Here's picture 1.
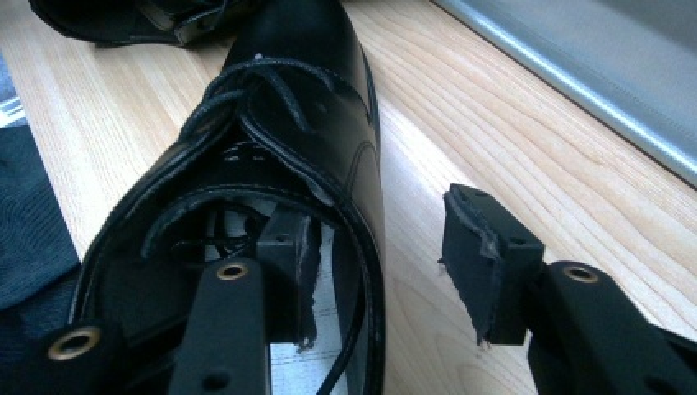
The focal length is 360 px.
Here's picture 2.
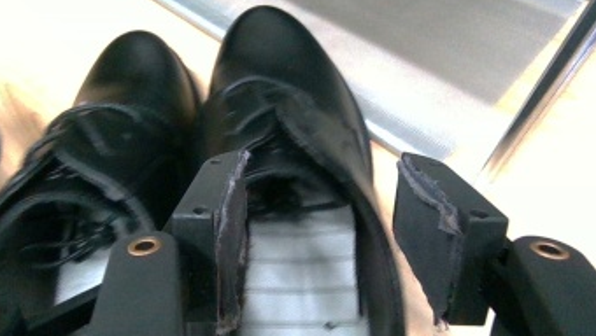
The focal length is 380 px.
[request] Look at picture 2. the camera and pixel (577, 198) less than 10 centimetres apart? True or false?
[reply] False
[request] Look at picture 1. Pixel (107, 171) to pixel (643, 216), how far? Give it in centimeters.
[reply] 29.9 centimetres
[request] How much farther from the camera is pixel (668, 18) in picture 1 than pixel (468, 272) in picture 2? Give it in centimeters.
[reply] 15.8 centimetres
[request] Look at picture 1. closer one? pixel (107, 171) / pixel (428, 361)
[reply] Pixel (428, 361)
